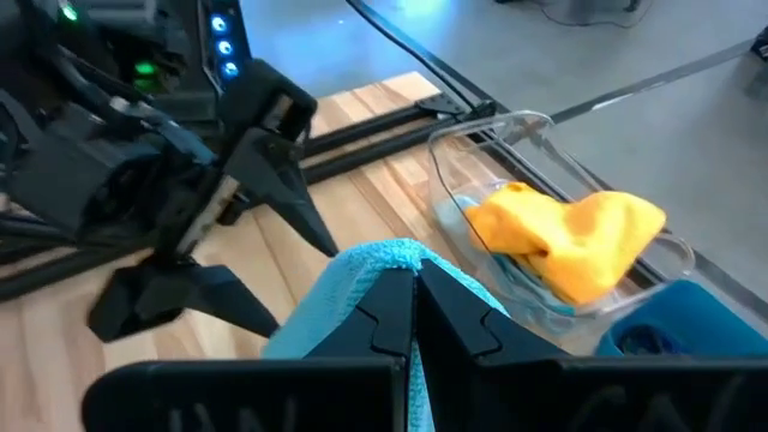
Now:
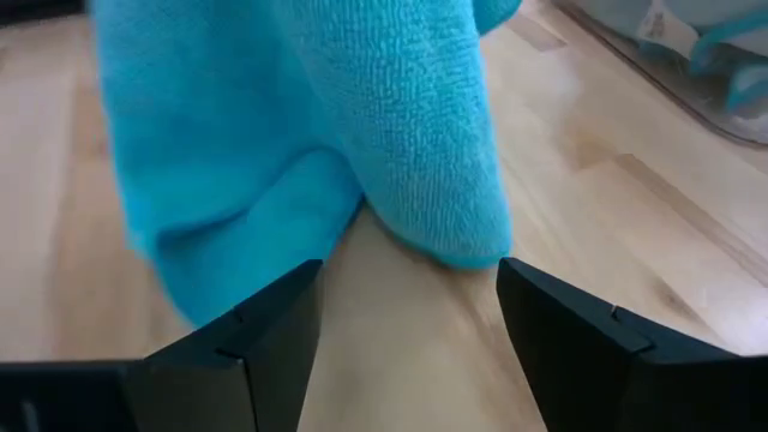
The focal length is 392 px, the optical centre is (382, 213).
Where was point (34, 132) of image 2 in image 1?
hidden
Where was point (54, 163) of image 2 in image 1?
hidden
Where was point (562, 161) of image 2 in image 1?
hidden
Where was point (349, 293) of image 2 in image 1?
out of view
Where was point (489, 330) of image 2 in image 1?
out of view
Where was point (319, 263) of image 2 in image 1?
on the gripper
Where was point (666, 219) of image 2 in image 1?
hidden
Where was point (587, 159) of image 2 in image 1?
hidden
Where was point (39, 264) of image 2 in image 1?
out of view
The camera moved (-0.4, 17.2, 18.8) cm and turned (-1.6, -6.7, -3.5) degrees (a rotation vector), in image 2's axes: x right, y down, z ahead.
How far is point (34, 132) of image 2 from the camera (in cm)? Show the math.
Match in image 1: hidden, so can't triangulate
Estimated depth ≈ 21.4 cm
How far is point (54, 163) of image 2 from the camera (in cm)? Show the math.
Match in image 1: hidden, so can't triangulate
Estimated depth ≈ 19.7 cm
